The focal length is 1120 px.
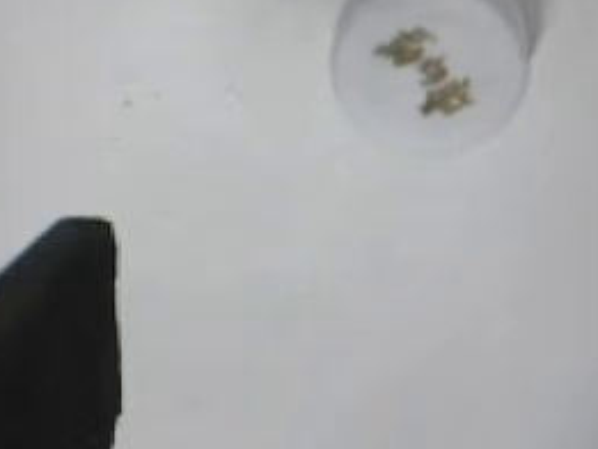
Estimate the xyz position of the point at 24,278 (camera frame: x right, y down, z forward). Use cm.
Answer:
(-2.4, 0.5, 10.5)

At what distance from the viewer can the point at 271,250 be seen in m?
0.184

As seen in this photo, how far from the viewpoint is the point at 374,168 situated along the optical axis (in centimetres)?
17.3

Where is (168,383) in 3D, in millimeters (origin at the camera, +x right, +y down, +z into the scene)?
(-22, 27, 202)

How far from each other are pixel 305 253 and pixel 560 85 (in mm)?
50

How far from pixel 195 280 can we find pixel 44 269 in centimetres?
8.4

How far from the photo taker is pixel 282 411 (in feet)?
0.659

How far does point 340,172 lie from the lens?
17.4 centimetres

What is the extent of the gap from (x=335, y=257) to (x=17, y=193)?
0.052m

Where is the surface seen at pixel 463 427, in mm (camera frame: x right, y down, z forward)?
(28, 34, 195)

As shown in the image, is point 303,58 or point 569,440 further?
point 569,440

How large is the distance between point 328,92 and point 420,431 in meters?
0.064

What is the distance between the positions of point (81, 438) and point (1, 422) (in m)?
0.020

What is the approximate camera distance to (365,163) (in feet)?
0.567

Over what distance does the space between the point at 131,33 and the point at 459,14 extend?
5.0 cm

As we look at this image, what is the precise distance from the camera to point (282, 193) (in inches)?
7.01

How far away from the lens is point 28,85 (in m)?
0.176

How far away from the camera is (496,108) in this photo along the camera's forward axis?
15.5cm

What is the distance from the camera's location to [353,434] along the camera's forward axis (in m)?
0.201
